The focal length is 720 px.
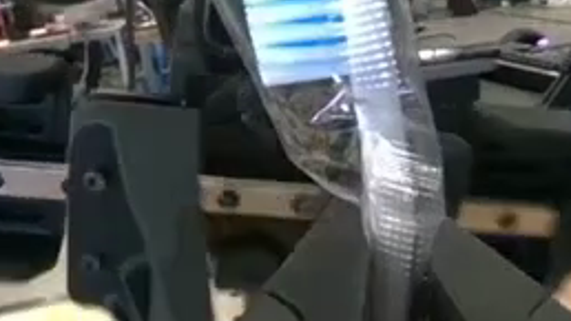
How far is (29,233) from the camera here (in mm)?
198

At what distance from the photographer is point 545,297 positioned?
2.90 inches

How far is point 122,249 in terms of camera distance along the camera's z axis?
18.3 cm

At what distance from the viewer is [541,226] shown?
20.1 centimetres

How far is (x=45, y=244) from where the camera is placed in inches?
7.79
